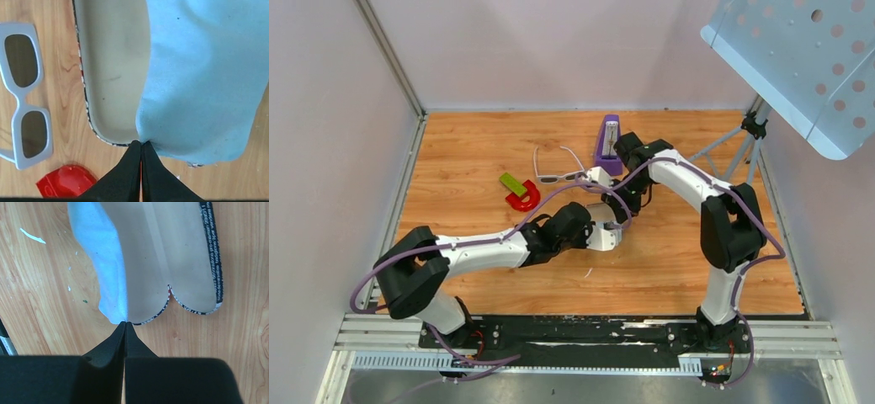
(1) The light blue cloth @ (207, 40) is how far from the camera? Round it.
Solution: 5 in
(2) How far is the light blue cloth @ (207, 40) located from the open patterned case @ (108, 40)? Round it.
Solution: 3 in
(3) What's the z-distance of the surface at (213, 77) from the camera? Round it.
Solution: 5 in
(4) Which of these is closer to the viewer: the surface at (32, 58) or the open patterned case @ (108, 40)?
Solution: the open patterned case @ (108, 40)
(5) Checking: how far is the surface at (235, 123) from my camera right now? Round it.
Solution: 6 in
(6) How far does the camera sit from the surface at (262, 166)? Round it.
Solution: 7 in
